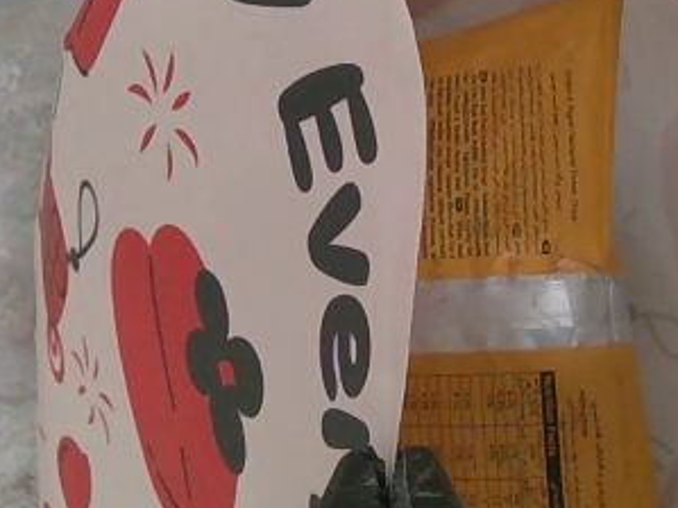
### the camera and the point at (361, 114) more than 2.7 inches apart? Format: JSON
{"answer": true}

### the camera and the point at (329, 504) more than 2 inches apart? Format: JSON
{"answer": true}

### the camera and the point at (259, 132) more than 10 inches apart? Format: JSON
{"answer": false}

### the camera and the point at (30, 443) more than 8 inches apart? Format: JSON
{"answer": true}

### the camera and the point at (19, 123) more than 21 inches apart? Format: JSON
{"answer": false}

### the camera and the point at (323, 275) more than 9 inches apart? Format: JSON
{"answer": false}

